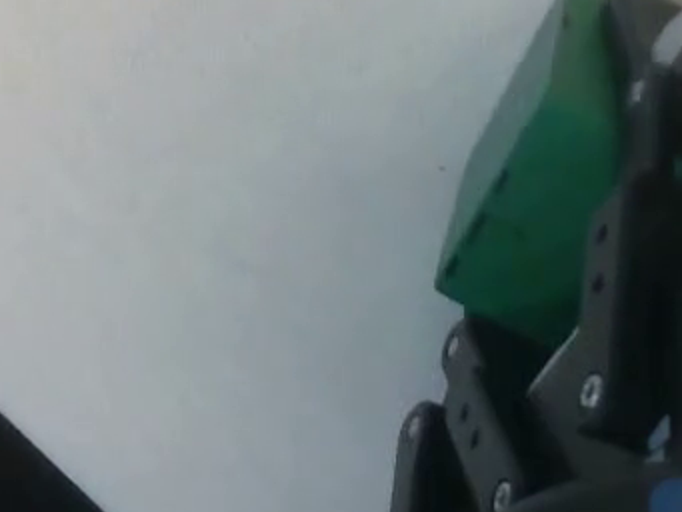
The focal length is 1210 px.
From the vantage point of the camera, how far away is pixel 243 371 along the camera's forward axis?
332 mm

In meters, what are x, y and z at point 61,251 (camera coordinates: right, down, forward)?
(-0.073, -0.001, 0.321)

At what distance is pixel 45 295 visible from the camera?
333mm

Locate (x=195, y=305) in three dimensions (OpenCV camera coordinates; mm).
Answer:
(-38, 13, 321)

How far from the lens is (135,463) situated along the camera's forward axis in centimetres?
36.7

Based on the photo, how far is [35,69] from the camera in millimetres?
289

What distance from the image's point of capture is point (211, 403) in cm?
34.3

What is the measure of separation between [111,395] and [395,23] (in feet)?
0.491

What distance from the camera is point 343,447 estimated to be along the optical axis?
341 millimetres

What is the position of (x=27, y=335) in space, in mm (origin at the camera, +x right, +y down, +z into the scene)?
(-88, 22, 344)

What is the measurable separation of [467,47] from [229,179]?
69 millimetres

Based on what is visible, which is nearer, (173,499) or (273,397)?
(273,397)

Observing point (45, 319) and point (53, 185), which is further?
point (45, 319)

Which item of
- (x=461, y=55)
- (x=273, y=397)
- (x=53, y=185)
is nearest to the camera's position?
(x=461, y=55)

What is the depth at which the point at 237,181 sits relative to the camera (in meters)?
0.294

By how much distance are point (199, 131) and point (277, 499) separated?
0.415 feet

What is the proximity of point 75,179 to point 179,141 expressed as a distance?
0.032 m

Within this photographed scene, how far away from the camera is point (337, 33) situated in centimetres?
26.4

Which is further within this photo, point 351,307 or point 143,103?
point 351,307

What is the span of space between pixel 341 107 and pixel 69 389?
133mm

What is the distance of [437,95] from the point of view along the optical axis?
0.267 metres

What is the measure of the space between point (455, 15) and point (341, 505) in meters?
0.161

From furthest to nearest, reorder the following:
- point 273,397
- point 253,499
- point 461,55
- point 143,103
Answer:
point 253,499, point 273,397, point 143,103, point 461,55
